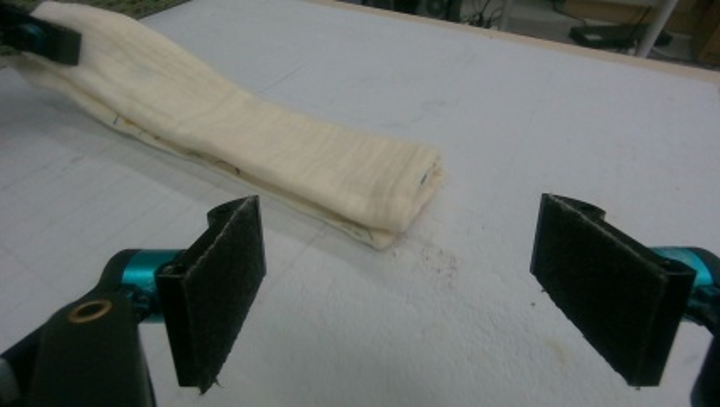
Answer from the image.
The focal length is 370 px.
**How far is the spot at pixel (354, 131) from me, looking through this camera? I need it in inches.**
I'd estimate 9.7 in.

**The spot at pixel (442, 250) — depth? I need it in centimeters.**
19.5 cm, roughly.

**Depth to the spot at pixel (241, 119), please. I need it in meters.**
Approximately 0.251 m.

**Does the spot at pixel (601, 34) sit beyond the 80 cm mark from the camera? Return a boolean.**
True

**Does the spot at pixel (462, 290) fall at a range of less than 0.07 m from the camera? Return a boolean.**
False

